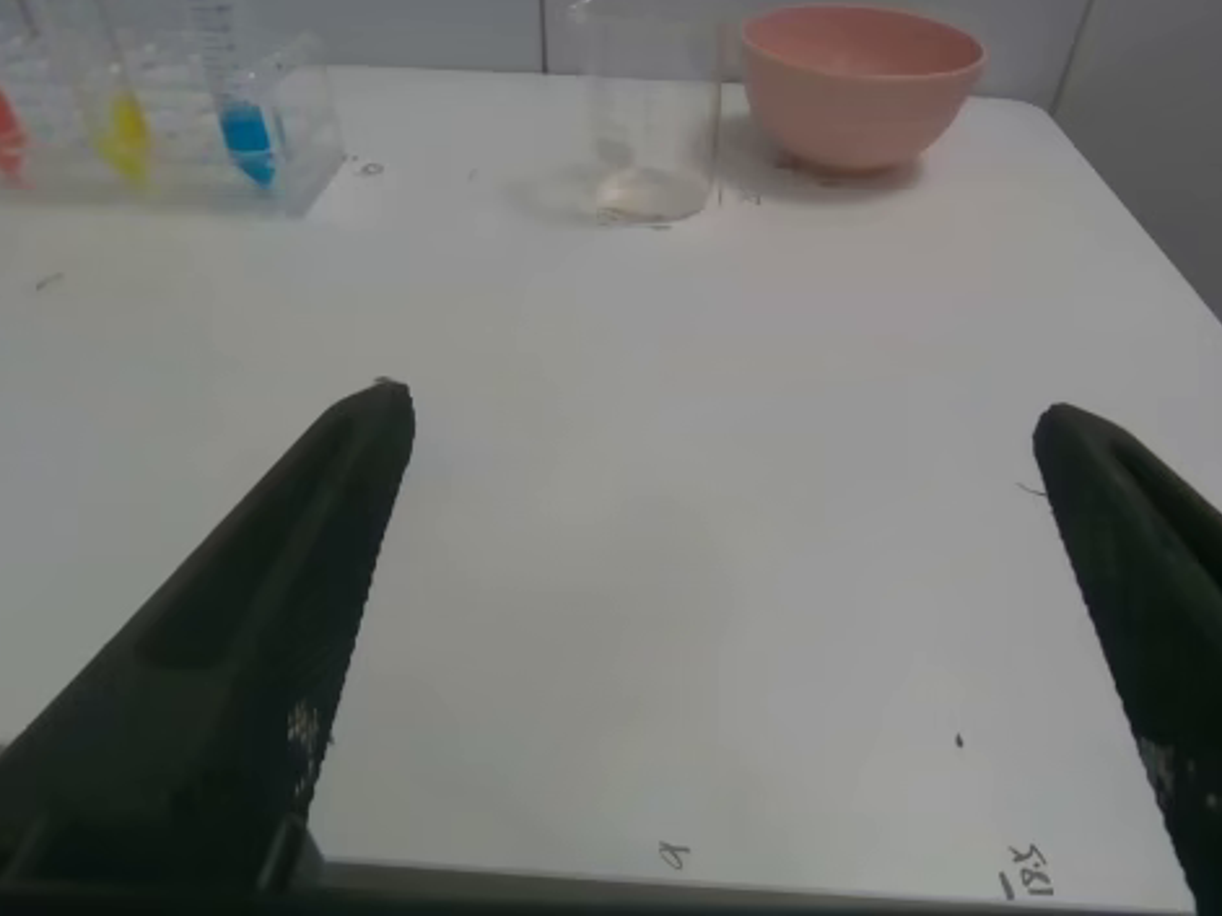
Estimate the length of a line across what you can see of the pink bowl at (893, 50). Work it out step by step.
Real span ≈ 12.8 cm
Edge pixels: (745, 88), (971, 88)
Span in pixels = 971 − 745 = 226 px
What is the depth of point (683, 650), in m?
0.263
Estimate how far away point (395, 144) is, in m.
0.548
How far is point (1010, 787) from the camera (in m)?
0.232
